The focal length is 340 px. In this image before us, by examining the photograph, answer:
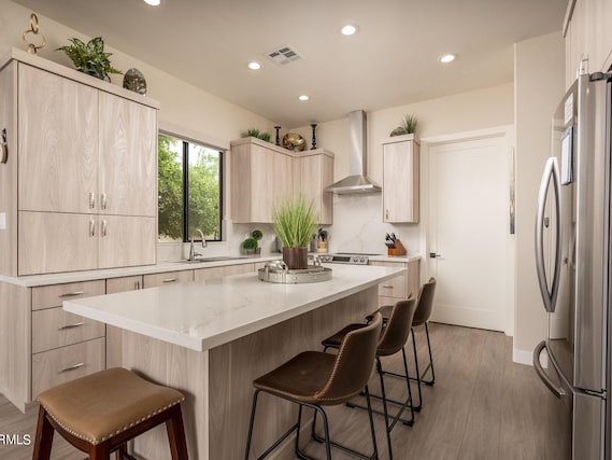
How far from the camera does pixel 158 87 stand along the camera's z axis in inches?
138

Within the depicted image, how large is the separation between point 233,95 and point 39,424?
12.5ft

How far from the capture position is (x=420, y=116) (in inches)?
177

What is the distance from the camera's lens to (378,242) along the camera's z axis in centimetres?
484

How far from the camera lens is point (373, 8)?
2544 mm

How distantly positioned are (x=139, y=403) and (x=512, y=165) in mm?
4180

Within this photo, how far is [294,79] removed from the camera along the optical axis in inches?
147

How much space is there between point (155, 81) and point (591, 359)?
3.95 meters

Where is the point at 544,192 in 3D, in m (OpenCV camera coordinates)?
(1.18, -0.19, 1.72)

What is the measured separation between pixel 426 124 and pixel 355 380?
397 cm

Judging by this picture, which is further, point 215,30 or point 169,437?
point 215,30

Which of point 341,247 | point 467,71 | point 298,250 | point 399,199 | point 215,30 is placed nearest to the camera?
point 298,250

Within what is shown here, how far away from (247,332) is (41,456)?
0.92 m

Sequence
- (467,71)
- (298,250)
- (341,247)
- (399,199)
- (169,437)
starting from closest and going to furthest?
(169,437)
(298,250)
(467,71)
(399,199)
(341,247)

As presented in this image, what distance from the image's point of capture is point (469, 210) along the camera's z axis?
14.0ft

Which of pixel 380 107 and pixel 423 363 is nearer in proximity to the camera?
pixel 423 363

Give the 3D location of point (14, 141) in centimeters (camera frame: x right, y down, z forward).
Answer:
(-190, -57, 219)

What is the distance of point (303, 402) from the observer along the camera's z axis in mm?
1240

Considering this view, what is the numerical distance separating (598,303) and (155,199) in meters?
3.07

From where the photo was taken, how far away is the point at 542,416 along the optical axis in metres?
2.17

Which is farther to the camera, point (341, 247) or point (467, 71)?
point (341, 247)

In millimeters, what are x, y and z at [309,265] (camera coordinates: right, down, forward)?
(18, 219, 2122)

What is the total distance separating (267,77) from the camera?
12.1ft
